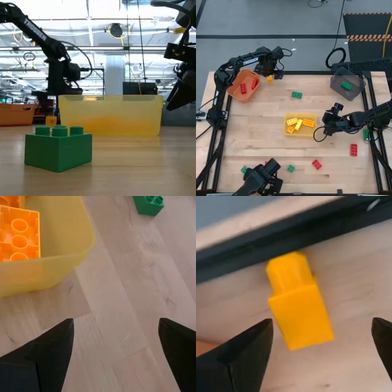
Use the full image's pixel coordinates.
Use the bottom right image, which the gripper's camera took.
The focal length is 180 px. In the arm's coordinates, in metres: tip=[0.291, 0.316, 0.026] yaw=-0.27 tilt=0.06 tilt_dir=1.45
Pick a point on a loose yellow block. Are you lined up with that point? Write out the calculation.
Loose yellow block: at (295, 302)
Where the gripper would land: (322, 326)
Offset right in the image ≈ -0.016 m
Offset up in the image ≈ 0.016 m
Image right, in the arm's axes = (cos(yaw), sin(yaw)) = (cos(-0.27), sin(-0.27)) = (0.964, -0.267)
Image up, in the arm's axes = (-sin(yaw), cos(yaw)) = (0.267, 0.964)
Move = offset right × image right + offset up × image up = -0.016 × (0.964, -0.267) + 0.016 × (0.267, 0.964) = (-0.011, 0.020) m
Target = tip + move = (0.291, 0.316) + (-0.011, 0.020) = (0.280, 0.336) m
Length of the move = √((-0.011)² + 0.020²) = 0.023 m
Lined up (within 0.02 m)? 0.023 ≥ 0.02, so no
